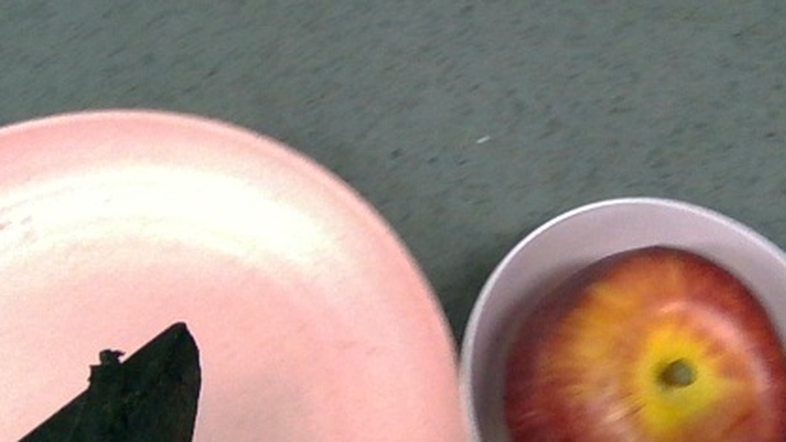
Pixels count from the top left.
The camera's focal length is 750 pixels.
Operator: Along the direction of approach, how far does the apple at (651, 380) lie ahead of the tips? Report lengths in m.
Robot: 0.067 metres
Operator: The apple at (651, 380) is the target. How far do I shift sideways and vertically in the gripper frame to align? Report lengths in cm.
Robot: 4.6 centimetres to the right, 6.7 centimetres down
